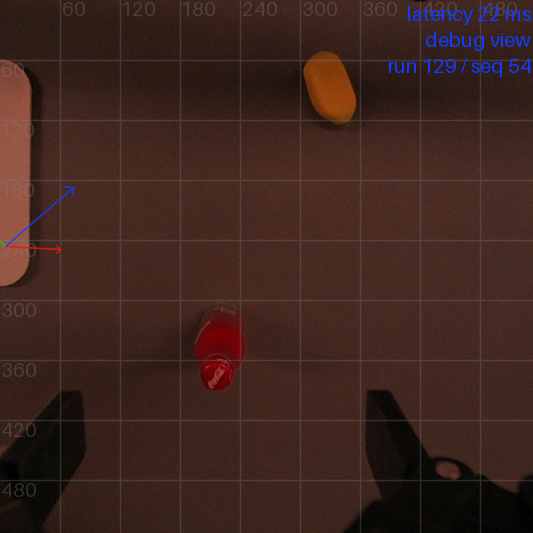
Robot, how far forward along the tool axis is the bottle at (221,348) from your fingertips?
285 millimetres
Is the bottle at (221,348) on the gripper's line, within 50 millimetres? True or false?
false
